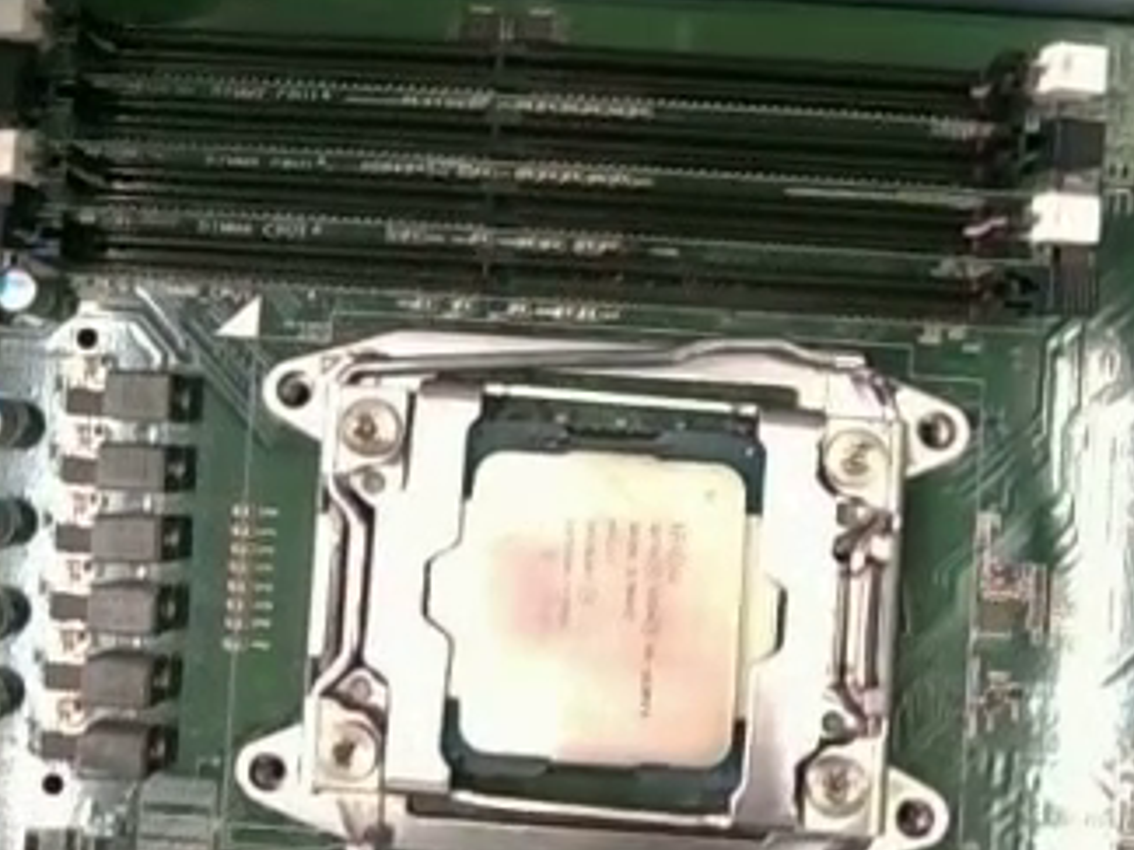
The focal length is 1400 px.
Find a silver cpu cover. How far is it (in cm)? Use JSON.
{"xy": [638, 617], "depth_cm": 19.4}
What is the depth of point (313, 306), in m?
0.206
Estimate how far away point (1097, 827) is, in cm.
20.0
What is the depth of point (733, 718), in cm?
19.5
